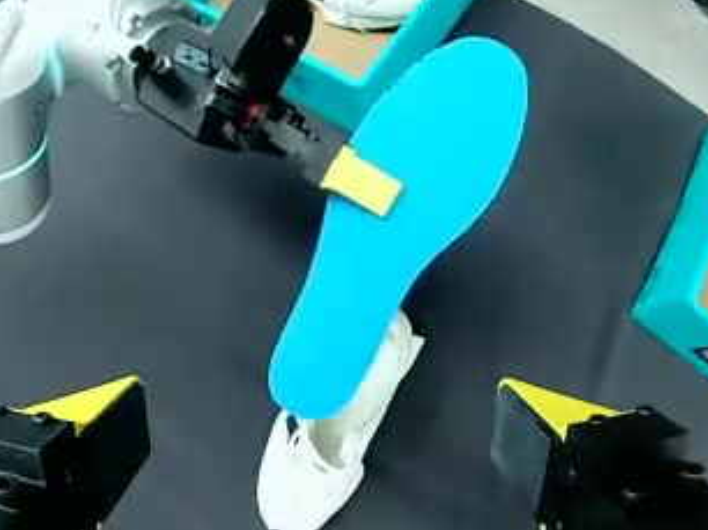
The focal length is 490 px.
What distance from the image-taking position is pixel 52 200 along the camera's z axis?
0.641 m

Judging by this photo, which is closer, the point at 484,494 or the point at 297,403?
the point at 297,403

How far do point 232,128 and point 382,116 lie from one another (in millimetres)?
88

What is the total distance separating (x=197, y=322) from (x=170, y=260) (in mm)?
91

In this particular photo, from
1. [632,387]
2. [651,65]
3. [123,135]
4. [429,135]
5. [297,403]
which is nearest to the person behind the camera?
[429,135]

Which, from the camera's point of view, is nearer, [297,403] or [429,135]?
[429,135]

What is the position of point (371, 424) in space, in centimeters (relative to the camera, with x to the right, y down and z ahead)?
(1.8, 15.2, 44.6)

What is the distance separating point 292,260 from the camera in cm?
58.4

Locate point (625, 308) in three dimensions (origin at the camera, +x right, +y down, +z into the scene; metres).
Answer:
(0.333, 0.061, 0.530)

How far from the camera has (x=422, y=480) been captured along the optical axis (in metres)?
0.525

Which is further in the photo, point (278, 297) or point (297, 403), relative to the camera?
point (278, 297)

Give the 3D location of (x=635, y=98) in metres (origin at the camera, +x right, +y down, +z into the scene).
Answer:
(0.398, -0.219, 0.569)

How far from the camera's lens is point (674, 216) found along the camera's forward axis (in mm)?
537

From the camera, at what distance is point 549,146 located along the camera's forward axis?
0.572 meters

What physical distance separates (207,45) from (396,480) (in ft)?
1.598

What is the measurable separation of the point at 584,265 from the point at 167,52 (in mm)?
502

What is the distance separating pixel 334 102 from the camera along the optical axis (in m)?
0.536

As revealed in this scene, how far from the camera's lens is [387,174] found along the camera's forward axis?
10.74 inches

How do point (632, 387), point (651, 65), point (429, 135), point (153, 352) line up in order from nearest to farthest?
1. point (429, 135)
2. point (632, 387)
3. point (153, 352)
4. point (651, 65)

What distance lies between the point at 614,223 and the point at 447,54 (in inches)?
15.83

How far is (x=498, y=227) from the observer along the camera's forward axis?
1.848 feet

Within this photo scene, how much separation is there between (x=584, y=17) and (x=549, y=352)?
1489 millimetres

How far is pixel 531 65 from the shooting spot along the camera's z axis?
592mm
